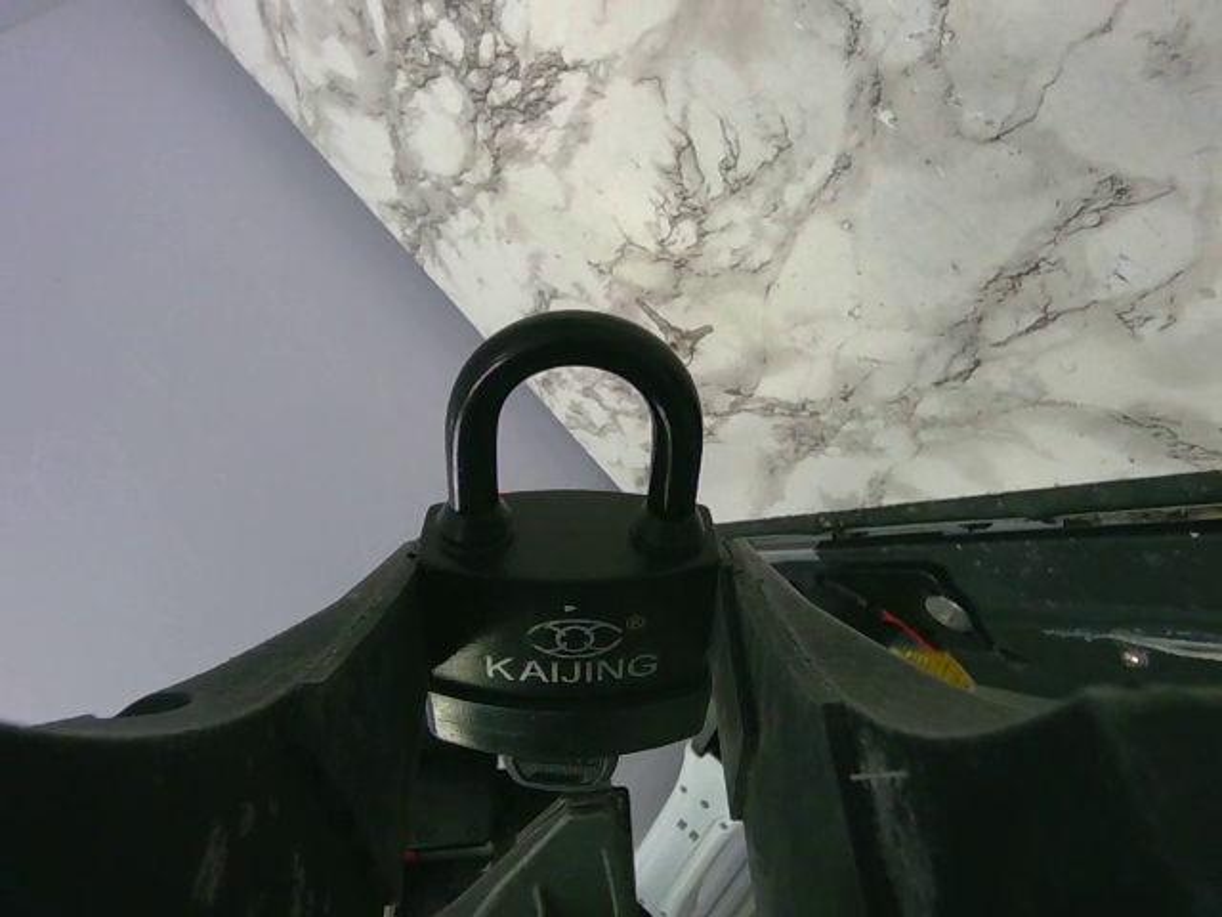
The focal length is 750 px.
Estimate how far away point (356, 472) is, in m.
0.69
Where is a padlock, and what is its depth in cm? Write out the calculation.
Position in the image: (569, 600)
Edge pixels: (422, 536), (715, 536)
Apparent span = 715 - 422 = 293 px
Actual span ≈ 5.3 cm
Distance = focal length × actual span / apparent span = 750 × 5.3 / 293 = 13.6 cm
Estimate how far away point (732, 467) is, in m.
0.54
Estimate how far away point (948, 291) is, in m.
0.30
